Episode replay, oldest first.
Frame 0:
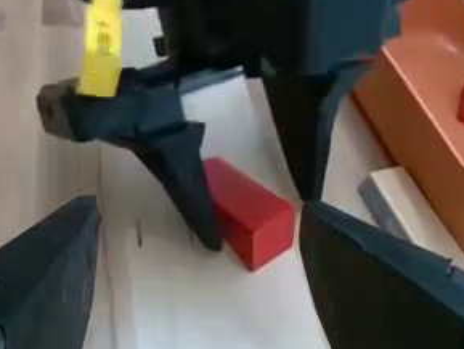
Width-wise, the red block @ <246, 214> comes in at 3.1 centimeters.
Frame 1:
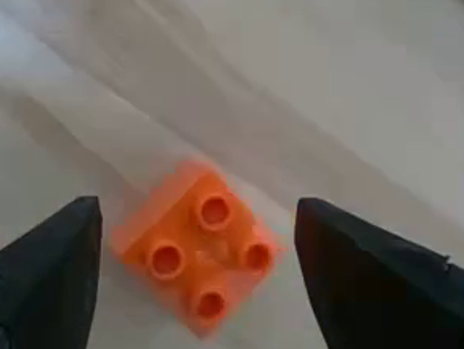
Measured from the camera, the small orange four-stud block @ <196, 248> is 12.8 centimeters away.
